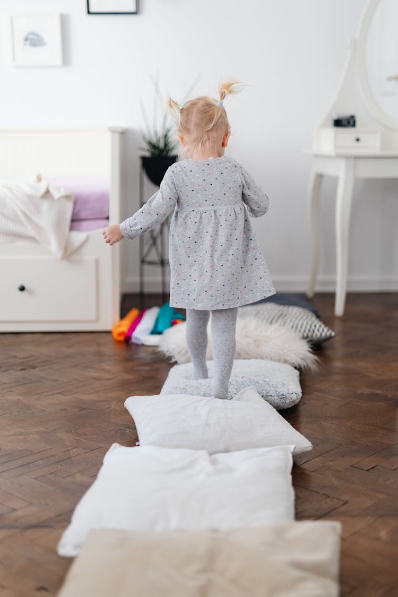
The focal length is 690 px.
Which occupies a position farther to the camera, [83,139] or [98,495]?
[83,139]

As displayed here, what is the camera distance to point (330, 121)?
9.65 feet

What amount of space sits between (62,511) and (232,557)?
411 millimetres

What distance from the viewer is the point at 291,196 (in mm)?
3178

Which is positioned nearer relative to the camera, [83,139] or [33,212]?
[33,212]

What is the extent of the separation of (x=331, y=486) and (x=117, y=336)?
4.14 ft

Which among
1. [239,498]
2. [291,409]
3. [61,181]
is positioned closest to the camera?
[239,498]

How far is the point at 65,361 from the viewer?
7.18ft

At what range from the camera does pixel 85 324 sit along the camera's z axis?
2.54 m

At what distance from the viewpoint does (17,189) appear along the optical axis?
2.43m

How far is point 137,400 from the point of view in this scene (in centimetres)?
163

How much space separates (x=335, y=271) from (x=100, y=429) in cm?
192

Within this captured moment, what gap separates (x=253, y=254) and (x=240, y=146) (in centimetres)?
154

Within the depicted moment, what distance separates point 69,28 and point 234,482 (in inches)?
96.0

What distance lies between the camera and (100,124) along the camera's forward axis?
3072mm

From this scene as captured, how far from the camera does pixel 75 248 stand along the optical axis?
8.09 ft

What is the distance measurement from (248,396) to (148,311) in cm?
114

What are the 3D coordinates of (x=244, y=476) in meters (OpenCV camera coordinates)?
(0.08, 0.31, 1.19)

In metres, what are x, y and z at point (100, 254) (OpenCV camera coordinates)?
(-0.36, -0.16, 2.49)

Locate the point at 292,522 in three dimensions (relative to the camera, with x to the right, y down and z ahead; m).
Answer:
(0.14, 0.33, 1.03)

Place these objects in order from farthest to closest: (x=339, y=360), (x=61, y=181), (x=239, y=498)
(x=61, y=181)
(x=339, y=360)
(x=239, y=498)

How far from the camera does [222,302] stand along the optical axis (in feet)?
5.42

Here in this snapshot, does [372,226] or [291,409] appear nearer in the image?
[291,409]
